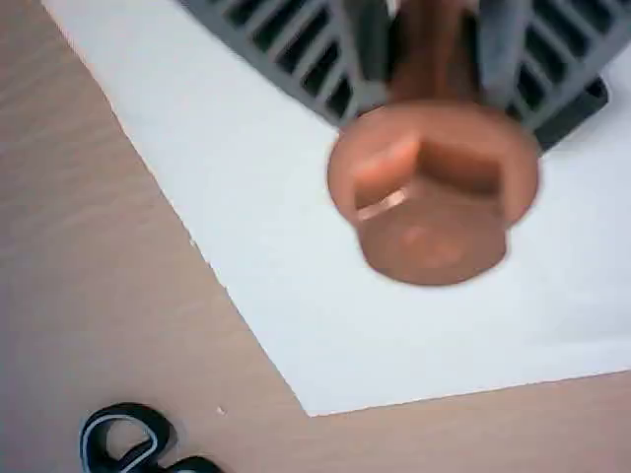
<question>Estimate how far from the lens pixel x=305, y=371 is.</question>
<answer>Approximately 25.5 cm.</answer>
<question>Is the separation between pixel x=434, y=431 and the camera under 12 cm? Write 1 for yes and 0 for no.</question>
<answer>0</answer>
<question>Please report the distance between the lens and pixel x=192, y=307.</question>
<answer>I'd estimate 24.8 cm.</answer>
